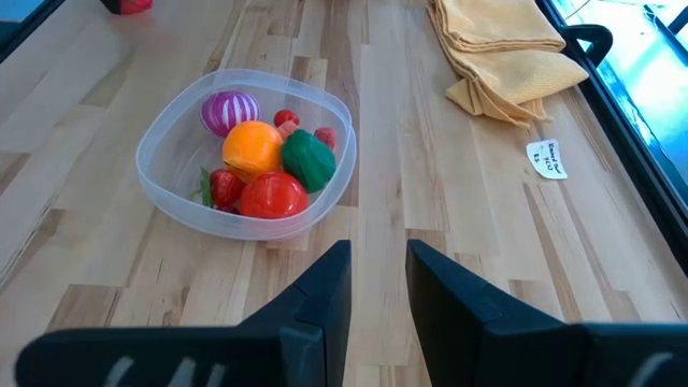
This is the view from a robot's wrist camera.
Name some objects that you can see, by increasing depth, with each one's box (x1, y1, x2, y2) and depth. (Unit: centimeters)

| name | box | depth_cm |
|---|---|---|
| red tomato | [240, 172, 307, 219] | 27.7 |
| orange fruit | [223, 120, 283, 182] | 28.9 |
| green bell pepper | [281, 129, 335, 194] | 29.3 |
| red tomato | [210, 169, 245, 212] | 29.3 |
| purple striped onion | [200, 91, 260, 138] | 31.5 |
| clear plastic bowl | [135, 70, 357, 241] | 33.6 |
| red tomato | [273, 110, 300, 127] | 34.6 |
| red strawberry | [314, 127, 336, 152] | 35.6 |
| white paper label | [527, 140, 568, 180] | 40.4 |
| yellow cloth | [428, 0, 588, 127] | 49.9 |

